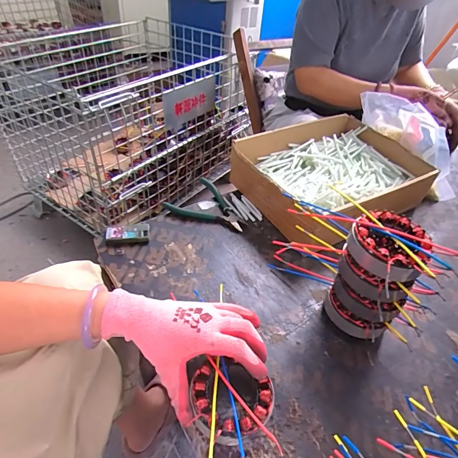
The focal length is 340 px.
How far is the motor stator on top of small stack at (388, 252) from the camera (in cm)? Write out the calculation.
Edges: (346, 243), (420, 271)
Actual size parallel to the image plane ≈ 9.0 cm
Size in pixels = √((420 - 346)² + (271 - 243)²) = 79 px
Distance = focal length × actual size / size in pixels = 340 × 9.0 / 79 = 38.7 cm
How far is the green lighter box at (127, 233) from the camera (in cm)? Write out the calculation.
Edges: (104, 236), (149, 232)
Actual size parallel to the image plane ≈ 7.3 cm
Size in pixels = √((149 - 104)² + (236 - 232)²) = 45 px
Distance = focal length × actual size / size in pixels = 340 × 7.3 / 45 = 55.2 cm
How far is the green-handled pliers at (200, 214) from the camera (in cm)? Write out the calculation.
Edges: (162, 206), (241, 226)
Actual size parallel to the image plane ≈ 14.8 cm
Size in pixels = √((241 - 162)² + (226 - 206)²) = 81 px
Distance = focal length × actual size / size in pixels = 340 × 14.8 / 81 = 62.1 cm
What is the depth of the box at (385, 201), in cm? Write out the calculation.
Edges: (249, 199), (422, 160)
Actual size parallel to the image plane ≈ 34.1 cm
Size in pixels = √((422 - 249)² + (199 - 160)²) = 177 px
Distance = focal length × actual size / size in pixels = 340 × 34.1 / 177 = 65.5 cm
